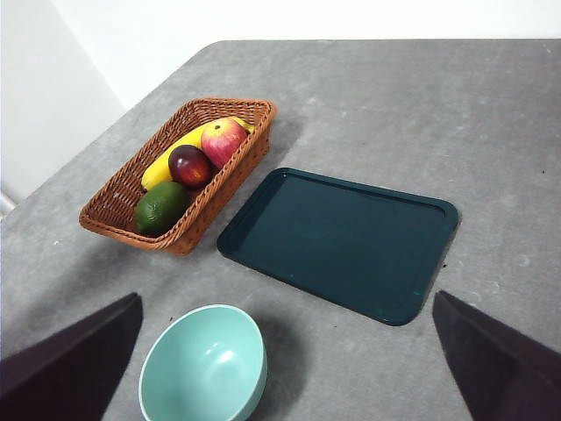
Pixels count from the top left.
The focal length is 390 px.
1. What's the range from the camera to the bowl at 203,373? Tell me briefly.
About 15.9 in.
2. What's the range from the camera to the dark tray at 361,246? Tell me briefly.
About 17.9 in.
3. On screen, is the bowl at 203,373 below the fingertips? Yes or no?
Yes.
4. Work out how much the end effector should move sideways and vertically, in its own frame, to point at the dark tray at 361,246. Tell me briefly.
Go 3.3 in right and 5.2 in down.
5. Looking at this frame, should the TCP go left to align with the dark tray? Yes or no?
no
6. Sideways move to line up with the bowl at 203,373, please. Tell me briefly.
3.4 in left or so.
